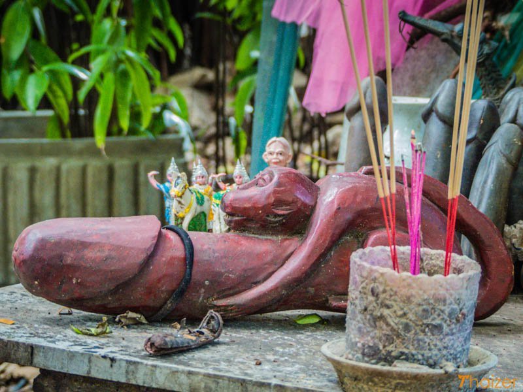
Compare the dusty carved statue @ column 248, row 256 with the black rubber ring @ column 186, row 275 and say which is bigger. the dusty carved statue
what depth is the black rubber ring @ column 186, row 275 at 1068 mm
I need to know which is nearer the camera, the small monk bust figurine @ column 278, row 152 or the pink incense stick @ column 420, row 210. the pink incense stick
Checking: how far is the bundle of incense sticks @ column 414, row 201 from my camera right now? 948 mm
